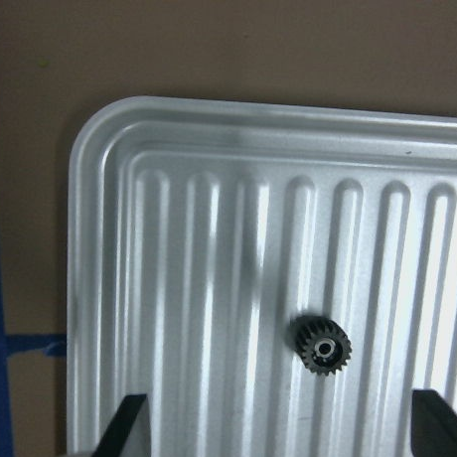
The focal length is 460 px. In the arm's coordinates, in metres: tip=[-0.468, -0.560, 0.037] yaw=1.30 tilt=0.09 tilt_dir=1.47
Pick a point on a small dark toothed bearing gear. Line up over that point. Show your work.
Small dark toothed bearing gear: at (324, 347)
Going straight down, the gripper lands at: (262, 361)
Offset right in the picture ≈ 0.026 m
Offset up in the picture ≈ 0.007 m
Picture right, in the arm's axes = (cos(yaw), sin(yaw)) = (cos(1.30), sin(1.30)) = (0.267, 0.964)
Picture up, in the arm's axes = (-sin(yaw), cos(yaw)) = (-0.964, 0.267)
Move = offset right × picture right + offset up × picture up = 0.026 × (0.267, 0.964) + 0.007 × (-0.964, 0.267) = (0.000, 0.027) m
Goal = tip + move = (-0.468, -0.560) + (0.000, 0.027) = (-0.468, -0.533) m
Distance to move = √(0.000² + 0.027²) = 0.027 m
Lined up before the move (within 0.02 m)? 0.027 ≥ 0.02, so no
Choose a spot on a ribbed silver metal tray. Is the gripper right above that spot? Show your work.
Ribbed silver metal tray: at (227, 219)
Going straight down, the gripper lands at: (262, 361)
Offset right in the picture ≈ -0.014 m
Offset up in the picture ≈ 0.063 m
Picture right, in the arm's axes = (cos(yaw), sin(yaw)) = (cos(1.30), sin(1.30)) = (0.267, 0.964)
Picture up, in the arm's axes = (-sin(yaw), cos(yaw)) = (-0.964, 0.267)
Move = offset right × picture right + offset up × picture up = -0.014 × (0.267, 0.964) + 0.063 × (-0.964, 0.267) = (-0.064, 0.003) m
Goal = tip + move = (-0.468, -0.560) + (-0.064, 0.003) = (-0.532, -0.557) m
Distance to move = √((-0.064)² + 0.003²) = 0.064 m
Lined up (within 0.02 m)? 0.064 ≥ 0.02, so no
